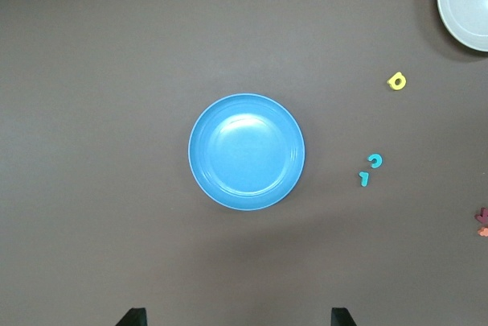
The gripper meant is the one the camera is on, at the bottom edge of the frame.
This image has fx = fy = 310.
the blue plate at (248,151) above/below tool axis (wrist cam): up: 10.7 cm
end effector approach offset of the blue plate at (248,151): 39.3 cm
